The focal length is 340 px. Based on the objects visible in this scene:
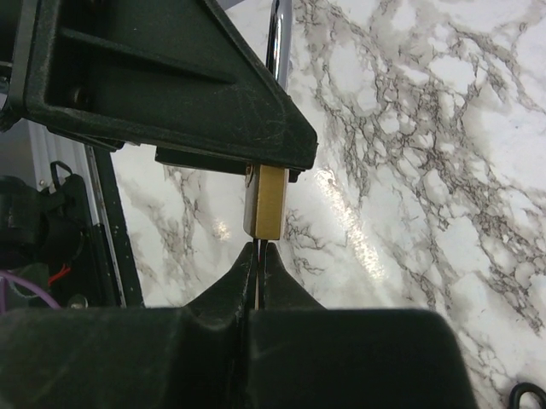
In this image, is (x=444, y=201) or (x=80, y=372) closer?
(x=80, y=372)

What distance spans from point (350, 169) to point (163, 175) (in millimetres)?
247

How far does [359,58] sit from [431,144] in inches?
5.83

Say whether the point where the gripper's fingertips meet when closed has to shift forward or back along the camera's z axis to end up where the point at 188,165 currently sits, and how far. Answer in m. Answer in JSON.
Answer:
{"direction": "forward", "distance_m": 0.028}

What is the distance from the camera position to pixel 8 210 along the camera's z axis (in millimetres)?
336

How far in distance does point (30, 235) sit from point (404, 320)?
415mm

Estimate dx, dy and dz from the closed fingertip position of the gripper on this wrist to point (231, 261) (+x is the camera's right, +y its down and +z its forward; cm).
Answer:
(-4.5, 4.5, 24.7)

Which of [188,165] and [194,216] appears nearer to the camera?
[188,165]

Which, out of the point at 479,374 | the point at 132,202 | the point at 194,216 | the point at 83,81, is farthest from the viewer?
the point at 132,202

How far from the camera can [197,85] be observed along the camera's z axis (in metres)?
0.105

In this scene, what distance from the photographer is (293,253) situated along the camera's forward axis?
0.381 metres

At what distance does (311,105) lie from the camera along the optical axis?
42.8 cm

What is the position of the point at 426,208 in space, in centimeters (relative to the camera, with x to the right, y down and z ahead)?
(16.3, 0.2, 35.9)

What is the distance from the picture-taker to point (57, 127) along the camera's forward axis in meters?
0.094

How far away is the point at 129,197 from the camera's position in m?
0.457

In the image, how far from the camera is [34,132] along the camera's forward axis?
534 millimetres

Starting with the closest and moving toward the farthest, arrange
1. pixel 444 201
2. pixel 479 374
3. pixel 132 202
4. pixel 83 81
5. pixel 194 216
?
pixel 83 81, pixel 479 374, pixel 444 201, pixel 194 216, pixel 132 202

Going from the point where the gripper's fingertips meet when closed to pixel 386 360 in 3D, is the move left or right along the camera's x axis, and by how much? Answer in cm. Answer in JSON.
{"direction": "right", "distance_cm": 1.6}

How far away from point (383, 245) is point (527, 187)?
0.158 m

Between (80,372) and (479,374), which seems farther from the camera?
(479,374)

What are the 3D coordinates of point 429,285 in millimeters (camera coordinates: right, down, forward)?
(157, 80, 338)

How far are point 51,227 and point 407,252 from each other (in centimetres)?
41.1

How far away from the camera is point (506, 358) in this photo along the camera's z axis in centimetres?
30.6

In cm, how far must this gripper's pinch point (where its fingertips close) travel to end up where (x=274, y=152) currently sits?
5.5

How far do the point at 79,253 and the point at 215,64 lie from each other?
0.423 meters

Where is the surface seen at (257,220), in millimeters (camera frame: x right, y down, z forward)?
(-6, 5, 114)

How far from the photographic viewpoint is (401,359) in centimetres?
3.1
